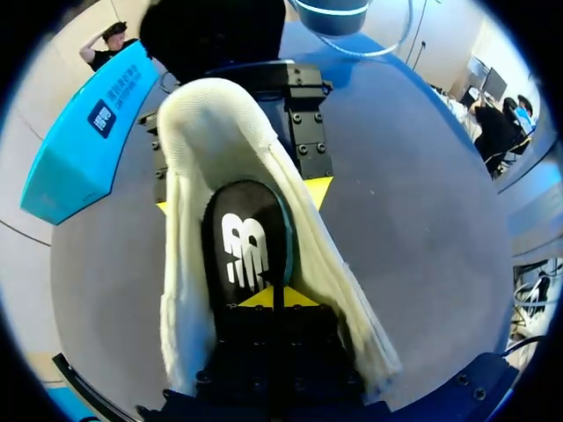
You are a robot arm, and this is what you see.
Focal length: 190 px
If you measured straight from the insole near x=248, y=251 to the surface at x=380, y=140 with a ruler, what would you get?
19.6 cm

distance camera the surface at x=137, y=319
13.6 cm

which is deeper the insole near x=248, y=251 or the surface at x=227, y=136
the insole near x=248, y=251

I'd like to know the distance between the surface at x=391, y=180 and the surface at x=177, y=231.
19.6 cm

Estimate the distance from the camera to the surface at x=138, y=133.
22.7 cm

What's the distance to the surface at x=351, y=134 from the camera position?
19.1 cm

